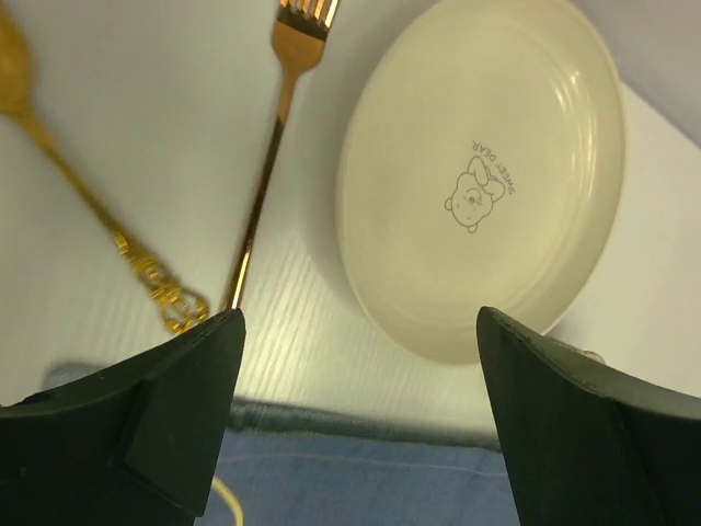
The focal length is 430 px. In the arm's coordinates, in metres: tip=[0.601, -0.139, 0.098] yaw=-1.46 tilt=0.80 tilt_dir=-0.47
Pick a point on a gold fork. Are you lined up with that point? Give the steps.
Gold fork: at (302, 24)
Spot straight below the gripper: (291, 275)
Gap right in the picture ≈ 0.008 m
Gap up in the picture ≈ 0.111 m
Picture right, in the arm's axes = (cos(yaw), sin(yaw)) = (cos(-1.46), sin(-1.46)) = (0.111, -0.994)
Picture up, in the arm's axes = (-sin(yaw), cos(yaw)) = (0.994, 0.111)
Move = gap right × picture right + gap up × picture up = 0.008 × (0.111, -0.994) + 0.111 × (0.994, 0.111) = (0.111, 0.004) m
Goal = tip + move = (0.601, -0.139) + (0.111, 0.004) = (0.712, -0.135) m
Distance to move = √(0.111² + 0.004²) = 0.111 m
Lined up (within 0.02 m)? 0.111 ≥ 0.02, so no
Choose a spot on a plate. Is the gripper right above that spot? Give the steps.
Plate: at (480, 172)
Spot straight below the gripper: (291, 275)
Gap right in the picture ≈ 0.115 m
Gap up in the picture ≈ 0.048 m
Picture right, in the arm's axes = (cos(yaw), sin(yaw)) = (cos(-1.46), sin(-1.46)) = (0.111, -0.994)
Picture up, in the arm's axes = (-sin(yaw), cos(yaw)) = (0.994, 0.111)
Move = gap right × picture right + gap up × picture up = 0.115 × (0.111, -0.994) + 0.048 × (0.994, 0.111) = (0.060, -0.109) m
Goal = tip + move = (0.601, -0.139) + (0.060, -0.109) = (0.661, -0.248) m
Distance to move = √(0.060² + (-0.109)²) = 0.124 m
Lined up (within 0.02 m)? 0.124 ≥ 0.02, so no
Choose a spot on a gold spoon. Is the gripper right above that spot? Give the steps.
Gold spoon: at (183, 309)
Spot straight below the gripper: (291, 275)
Gap right in the picture ≈ -0.049 m
Gap up in the picture ≈ -0.010 m
Picture right, in the arm's axes = (cos(yaw), sin(yaw)) = (cos(-1.46), sin(-1.46)) = (0.111, -0.994)
Picture up, in the arm's axes = (-sin(yaw), cos(yaw)) = (0.994, 0.111)
Move = gap right × picture right + gap up × picture up = -0.049 × (0.111, -0.994) + (-0.010) × (0.994, 0.111) = (-0.015, 0.048) m
Goal = tip + move = (0.601, -0.139) + (-0.015, 0.048) = (0.586, -0.091) m
Distance to move = √((-0.015)² + 0.048²) = 0.050 m
Lined up (within 0.02 m)? 0.050 ≥ 0.02, so no
